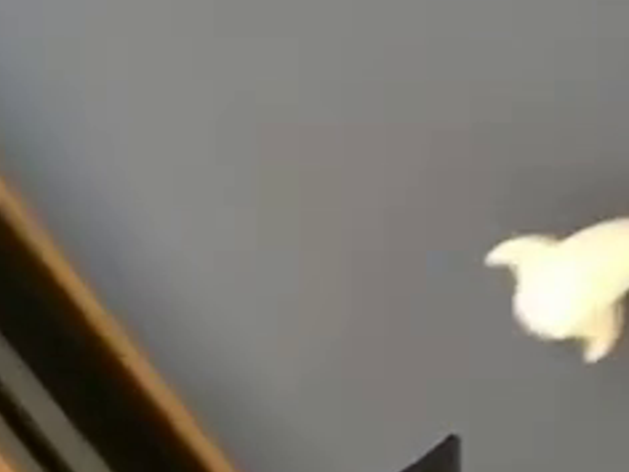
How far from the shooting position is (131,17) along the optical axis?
0.585ft

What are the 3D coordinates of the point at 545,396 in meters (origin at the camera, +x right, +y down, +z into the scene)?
(0.043, 0.030, 0.156)

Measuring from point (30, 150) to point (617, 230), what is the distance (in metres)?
0.121

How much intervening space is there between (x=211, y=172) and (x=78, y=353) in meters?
0.048

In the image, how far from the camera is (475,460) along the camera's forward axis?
165mm

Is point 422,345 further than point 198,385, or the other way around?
point 198,385

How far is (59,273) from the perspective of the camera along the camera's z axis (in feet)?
0.642

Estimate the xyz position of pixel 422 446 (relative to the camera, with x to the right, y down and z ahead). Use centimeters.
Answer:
(2.1, 4.2, 16.9)

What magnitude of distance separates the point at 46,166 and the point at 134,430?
5.7cm

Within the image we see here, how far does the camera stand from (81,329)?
19.3 centimetres

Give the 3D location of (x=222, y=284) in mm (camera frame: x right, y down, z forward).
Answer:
(-17, 10, 182)

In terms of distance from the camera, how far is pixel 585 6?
0.140 meters

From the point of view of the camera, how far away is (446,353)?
6.43 inches

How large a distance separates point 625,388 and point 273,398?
72mm

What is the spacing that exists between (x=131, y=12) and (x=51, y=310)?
6.3cm

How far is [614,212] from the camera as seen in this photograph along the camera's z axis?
0.472 ft

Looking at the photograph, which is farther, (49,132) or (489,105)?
(49,132)

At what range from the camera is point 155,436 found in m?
0.189

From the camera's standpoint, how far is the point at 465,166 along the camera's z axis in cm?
15.5

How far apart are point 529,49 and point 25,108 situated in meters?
0.104
